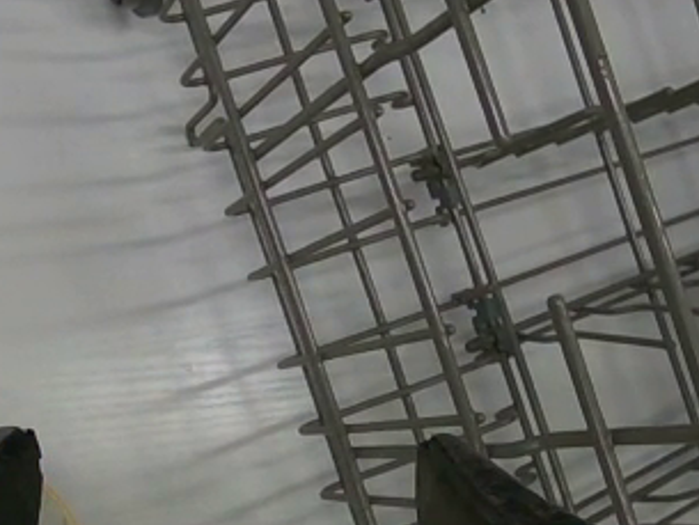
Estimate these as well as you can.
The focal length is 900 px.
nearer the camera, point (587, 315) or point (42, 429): point (42, 429)
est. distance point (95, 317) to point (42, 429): 2 in
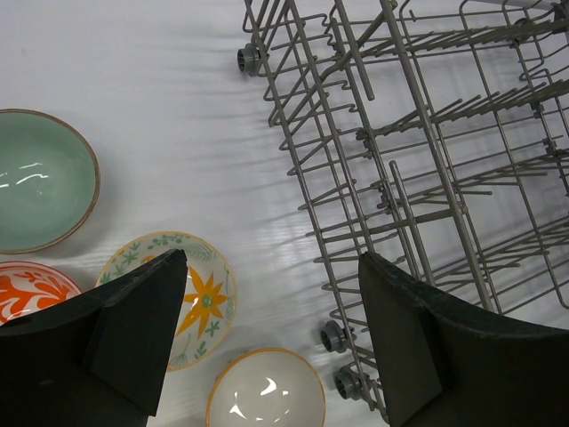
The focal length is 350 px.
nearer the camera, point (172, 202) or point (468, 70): point (172, 202)
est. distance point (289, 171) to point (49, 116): 9 in
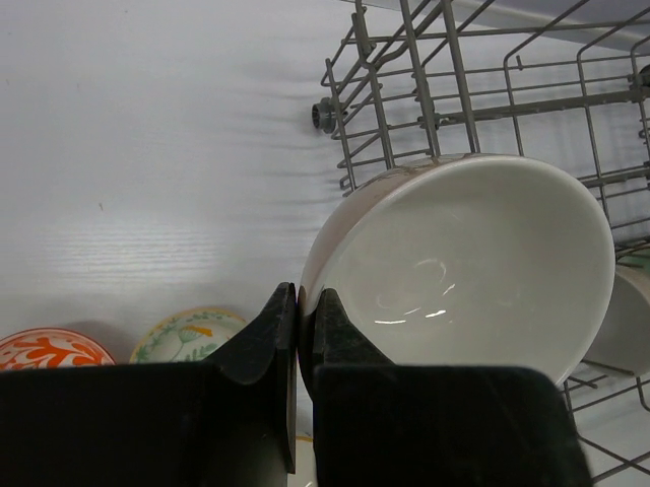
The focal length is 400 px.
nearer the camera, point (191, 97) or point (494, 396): point (494, 396)
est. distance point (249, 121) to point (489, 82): 11 in
